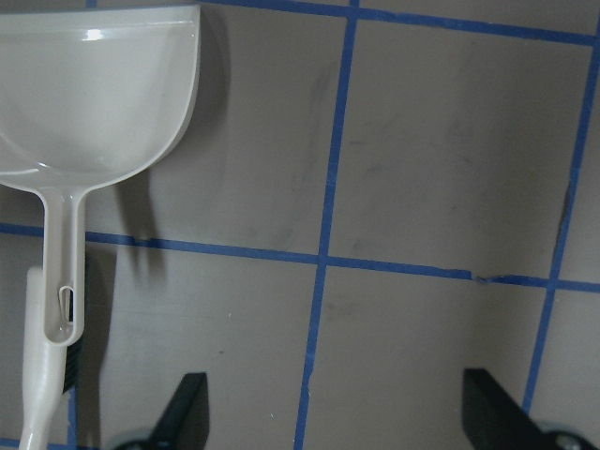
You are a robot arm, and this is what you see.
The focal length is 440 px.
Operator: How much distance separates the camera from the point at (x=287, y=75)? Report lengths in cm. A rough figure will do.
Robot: 41cm
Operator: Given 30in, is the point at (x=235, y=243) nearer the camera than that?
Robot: yes
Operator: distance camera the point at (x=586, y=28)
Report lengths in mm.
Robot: 407mm
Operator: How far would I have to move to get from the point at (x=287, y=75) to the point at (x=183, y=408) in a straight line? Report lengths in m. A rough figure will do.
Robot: 0.35m
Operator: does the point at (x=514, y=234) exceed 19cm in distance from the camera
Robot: yes
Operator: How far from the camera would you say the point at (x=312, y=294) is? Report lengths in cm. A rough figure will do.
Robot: 44cm
